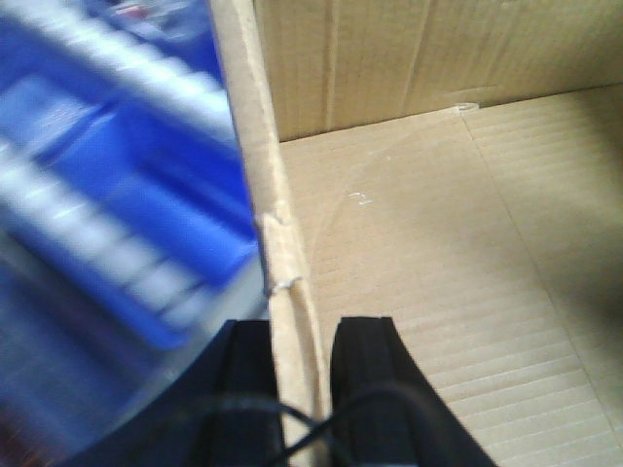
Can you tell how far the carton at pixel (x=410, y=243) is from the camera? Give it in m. About 0.309 m.
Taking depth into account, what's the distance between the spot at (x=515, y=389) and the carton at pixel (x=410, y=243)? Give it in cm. About 10.1 cm.
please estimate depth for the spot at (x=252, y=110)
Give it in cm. About 12.2 cm.
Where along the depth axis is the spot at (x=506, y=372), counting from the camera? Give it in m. About 0.274 m.
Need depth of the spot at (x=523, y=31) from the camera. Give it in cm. About 30.0 cm.
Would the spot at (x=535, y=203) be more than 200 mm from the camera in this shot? Yes.
